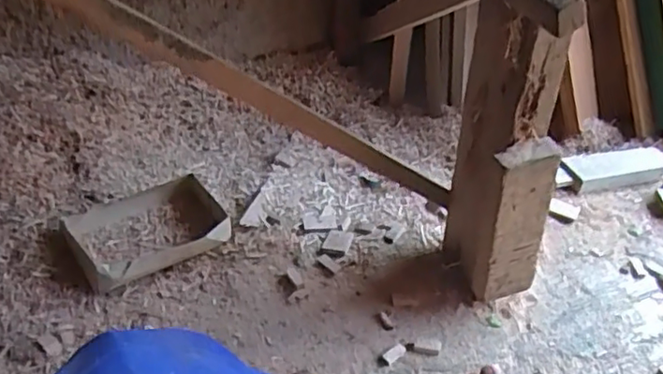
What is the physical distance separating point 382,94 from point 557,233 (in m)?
0.483

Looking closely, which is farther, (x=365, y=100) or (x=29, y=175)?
(x=365, y=100)

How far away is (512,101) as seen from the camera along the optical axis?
71.3 cm

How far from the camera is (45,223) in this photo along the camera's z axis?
914 millimetres

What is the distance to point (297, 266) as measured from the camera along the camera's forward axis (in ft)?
3.079

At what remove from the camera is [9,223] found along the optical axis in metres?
0.897

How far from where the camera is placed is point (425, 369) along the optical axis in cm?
82.0

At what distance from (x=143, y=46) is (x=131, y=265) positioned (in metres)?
0.349

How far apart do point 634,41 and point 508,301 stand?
634 mm

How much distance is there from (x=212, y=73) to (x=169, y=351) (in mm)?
335

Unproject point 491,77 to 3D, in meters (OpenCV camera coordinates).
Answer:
(0.185, -0.127, 0.745)

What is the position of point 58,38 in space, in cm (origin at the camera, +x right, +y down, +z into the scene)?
(-49.5, -26.7, 113.1)

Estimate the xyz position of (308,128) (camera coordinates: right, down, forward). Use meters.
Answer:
(-0.028, -0.068, 0.748)

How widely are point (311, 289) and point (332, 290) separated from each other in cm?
3.2

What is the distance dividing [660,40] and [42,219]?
44.63 inches

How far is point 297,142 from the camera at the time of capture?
1205 mm

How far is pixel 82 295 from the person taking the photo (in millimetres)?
861

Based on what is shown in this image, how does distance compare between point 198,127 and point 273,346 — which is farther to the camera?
point 198,127

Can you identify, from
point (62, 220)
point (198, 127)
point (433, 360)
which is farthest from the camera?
point (198, 127)

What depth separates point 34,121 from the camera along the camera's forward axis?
0.994 metres

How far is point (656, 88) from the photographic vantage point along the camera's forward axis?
124.4 centimetres

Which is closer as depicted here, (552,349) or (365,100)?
(552,349)

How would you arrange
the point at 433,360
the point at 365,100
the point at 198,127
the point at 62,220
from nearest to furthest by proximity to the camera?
1. the point at 433,360
2. the point at 62,220
3. the point at 198,127
4. the point at 365,100
